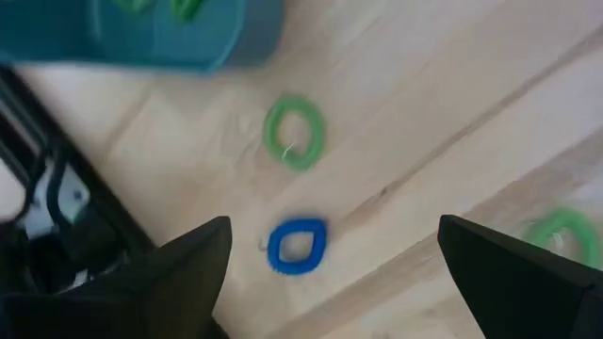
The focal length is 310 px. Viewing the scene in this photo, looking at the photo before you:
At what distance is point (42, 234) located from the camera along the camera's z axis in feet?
0.751

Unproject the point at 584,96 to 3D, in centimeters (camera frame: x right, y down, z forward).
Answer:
(16.5, -4.5, 17.7)

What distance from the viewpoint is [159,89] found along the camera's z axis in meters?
0.282

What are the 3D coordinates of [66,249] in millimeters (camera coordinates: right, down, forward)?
(-192, 62, 243)

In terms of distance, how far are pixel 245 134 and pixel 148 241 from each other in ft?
0.505

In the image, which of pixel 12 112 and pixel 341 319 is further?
pixel 12 112

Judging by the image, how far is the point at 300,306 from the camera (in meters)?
0.283

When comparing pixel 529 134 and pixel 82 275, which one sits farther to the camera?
pixel 82 275

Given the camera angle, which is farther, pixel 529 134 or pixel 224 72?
pixel 224 72

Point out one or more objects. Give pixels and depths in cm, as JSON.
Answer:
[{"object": "blue keychain", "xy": [297, 247], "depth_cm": 27.0}]

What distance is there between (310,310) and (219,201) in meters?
0.132

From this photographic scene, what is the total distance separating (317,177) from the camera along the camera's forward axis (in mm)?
248

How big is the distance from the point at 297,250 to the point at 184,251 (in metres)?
0.200

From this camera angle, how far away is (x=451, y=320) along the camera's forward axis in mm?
236

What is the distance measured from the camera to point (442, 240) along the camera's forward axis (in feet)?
0.349

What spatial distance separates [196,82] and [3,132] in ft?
0.809

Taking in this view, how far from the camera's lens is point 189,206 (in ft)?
0.988

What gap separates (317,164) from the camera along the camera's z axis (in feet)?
0.804
